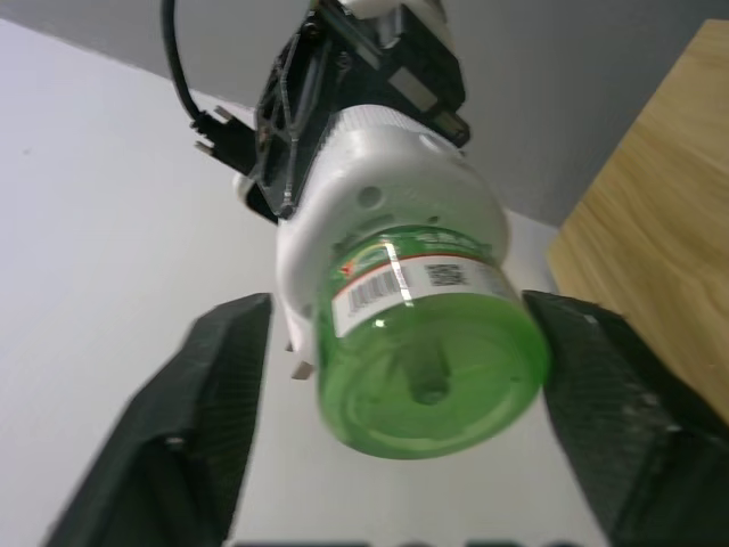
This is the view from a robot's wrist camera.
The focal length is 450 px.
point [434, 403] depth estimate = 89 mm.
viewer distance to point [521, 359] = 84 mm.
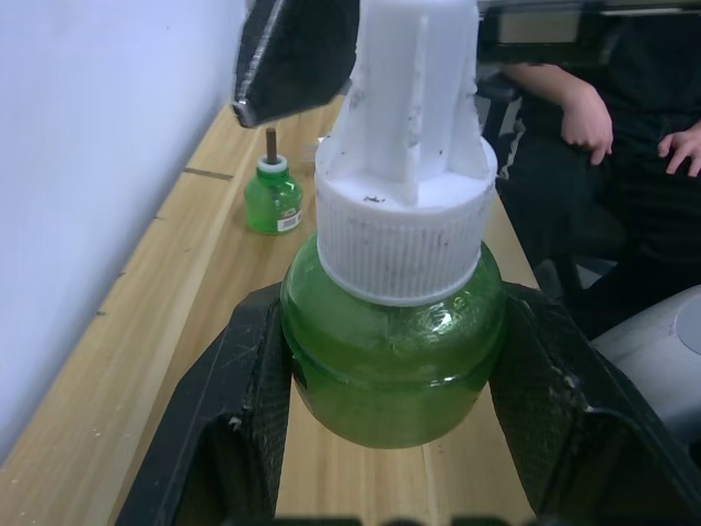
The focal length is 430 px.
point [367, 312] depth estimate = 66 mm.
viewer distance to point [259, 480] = 64 mm.
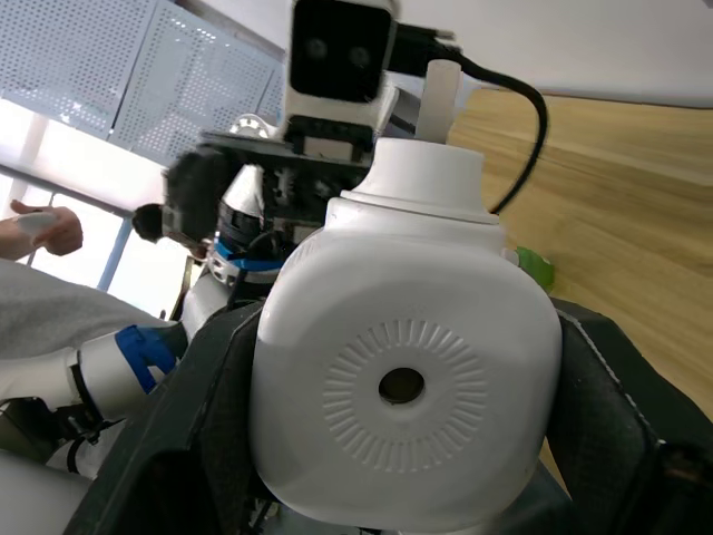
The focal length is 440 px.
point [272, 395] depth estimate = 77 mm.
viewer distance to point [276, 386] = 77 mm.
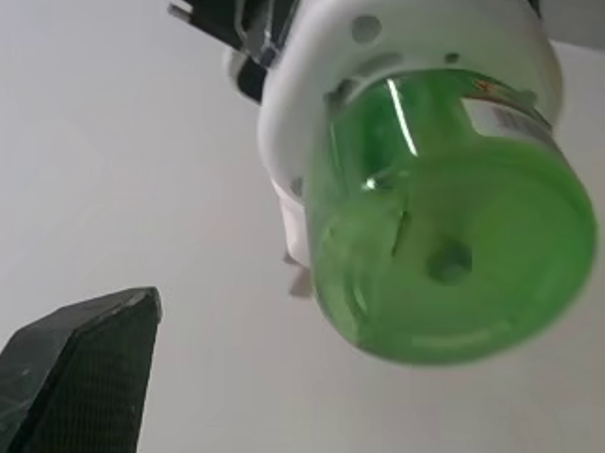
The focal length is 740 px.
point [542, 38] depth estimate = 141 mm.
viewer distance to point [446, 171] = 114 mm.
